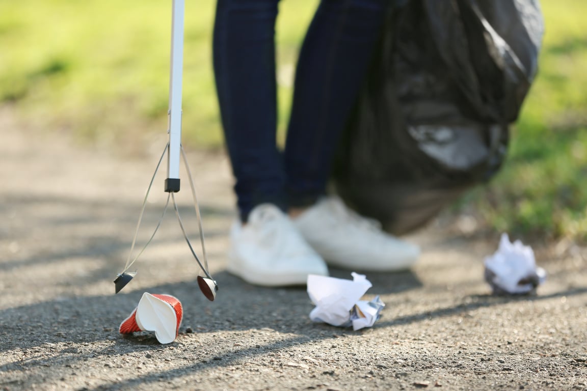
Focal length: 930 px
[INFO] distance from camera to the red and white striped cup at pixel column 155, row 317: 132.4 centimetres
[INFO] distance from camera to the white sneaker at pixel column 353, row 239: 189.2 centimetres
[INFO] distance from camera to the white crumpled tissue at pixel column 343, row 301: 140.1 centimetres
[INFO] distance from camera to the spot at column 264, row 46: 170.8 centimetres
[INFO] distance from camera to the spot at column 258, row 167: 173.6 centimetres
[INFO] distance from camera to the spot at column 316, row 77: 183.5 centimetres
